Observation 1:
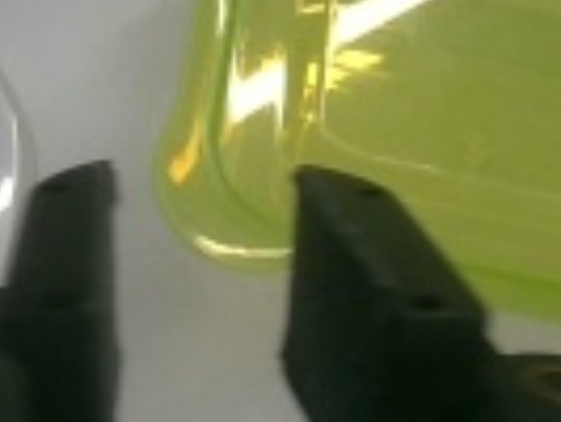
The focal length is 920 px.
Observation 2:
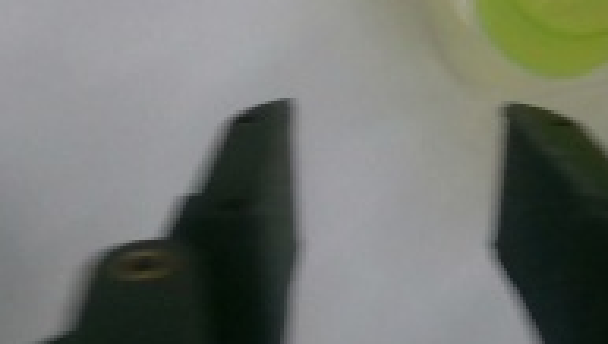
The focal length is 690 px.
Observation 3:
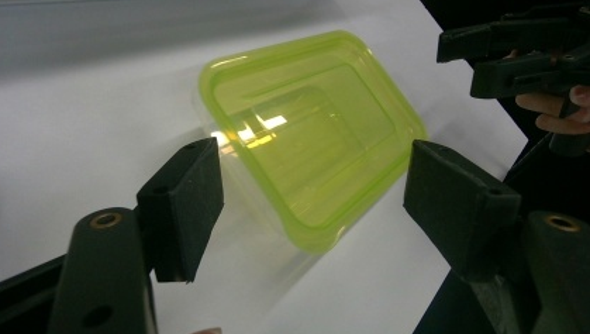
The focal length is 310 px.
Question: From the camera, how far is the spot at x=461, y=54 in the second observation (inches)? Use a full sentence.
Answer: Relative to the camera, the spot at x=461, y=54 in the second observation sits at a depth of 7.8 in.

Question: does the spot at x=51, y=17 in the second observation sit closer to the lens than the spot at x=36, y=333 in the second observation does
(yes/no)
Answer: No

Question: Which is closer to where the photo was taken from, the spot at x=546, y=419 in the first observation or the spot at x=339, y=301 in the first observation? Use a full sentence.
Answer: Comparing the spot at x=546, y=419 in the first observation and the spot at x=339, y=301 in the first observation, the smaller distance from the camera belongs to the spot at x=546, y=419 in the first observation.

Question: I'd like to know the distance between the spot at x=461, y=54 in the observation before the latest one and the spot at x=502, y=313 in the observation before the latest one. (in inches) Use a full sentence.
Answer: The actual distance between the spot at x=461, y=54 in the observation before the latest one and the spot at x=502, y=313 in the observation before the latest one is close to 3.0 in.

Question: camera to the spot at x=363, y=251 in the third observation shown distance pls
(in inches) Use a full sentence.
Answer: The image puts the spot at x=363, y=251 in the third observation shown at a depth of 8.6 in.

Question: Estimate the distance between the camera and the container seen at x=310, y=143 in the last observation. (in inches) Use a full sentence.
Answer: The distance between the lens and the container seen at x=310, y=143 in the last observation is 9.2 in.

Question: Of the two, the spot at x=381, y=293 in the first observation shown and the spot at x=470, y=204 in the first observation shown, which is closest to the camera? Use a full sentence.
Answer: Of the spot at x=381, y=293 in the first observation shown and the spot at x=470, y=204 in the first observation shown, the lower depth value goes to the spot at x=381, y=293 in the first observation shown.

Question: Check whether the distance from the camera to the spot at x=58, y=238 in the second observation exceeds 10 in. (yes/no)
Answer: No

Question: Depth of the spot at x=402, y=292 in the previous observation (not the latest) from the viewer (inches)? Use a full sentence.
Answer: Relative to the camera, the spot at x=402, y=292 in the previous observation (not the latest) sits at a depth of 6.8 in.

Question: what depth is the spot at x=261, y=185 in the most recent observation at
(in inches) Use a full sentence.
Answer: In camera coordinates, the spot at x=261, y=185 in the most recent observation has a depth of 5.9 in.

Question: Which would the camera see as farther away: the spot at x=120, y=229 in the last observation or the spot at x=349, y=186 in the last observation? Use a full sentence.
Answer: For the spot at x=120, y=229 in the last observation versus the spot at x=349, y=186 in the last observation, the deeper object is the spot at x=349, y=186 in the last observation.

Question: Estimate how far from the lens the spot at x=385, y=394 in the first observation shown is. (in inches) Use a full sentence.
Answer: In camera coordinates, the spot at x=385, y=394 in the first observation shown has a depth of 3.4 in.

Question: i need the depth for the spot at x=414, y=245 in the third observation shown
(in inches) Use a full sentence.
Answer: By my estimate, the spot at x=414, y=245 in the third observation shown is 9.8 in from the camera.

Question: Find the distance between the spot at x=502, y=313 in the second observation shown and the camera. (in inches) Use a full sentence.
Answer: The spot at x=502, y=313 in the second observation shown lies at roughly 6.9 in from the camera.

